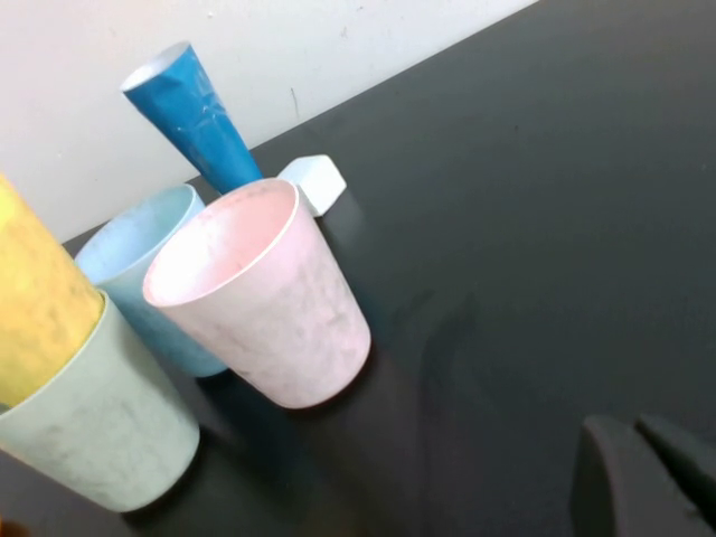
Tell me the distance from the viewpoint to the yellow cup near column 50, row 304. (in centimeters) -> 22.4cm
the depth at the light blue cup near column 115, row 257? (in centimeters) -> 30.5cm
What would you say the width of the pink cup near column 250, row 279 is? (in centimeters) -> 5.7cm
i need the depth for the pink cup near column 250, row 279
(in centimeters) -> 21.8cm
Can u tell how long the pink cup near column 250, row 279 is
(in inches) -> 3.5in
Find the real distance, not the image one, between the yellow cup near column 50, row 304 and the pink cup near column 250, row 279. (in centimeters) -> 6.7cm
